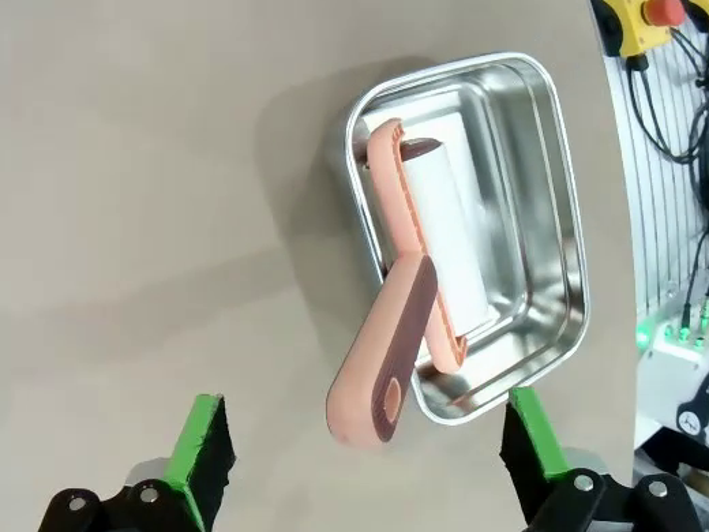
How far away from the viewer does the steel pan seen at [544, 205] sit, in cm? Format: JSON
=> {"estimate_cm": 28.2}
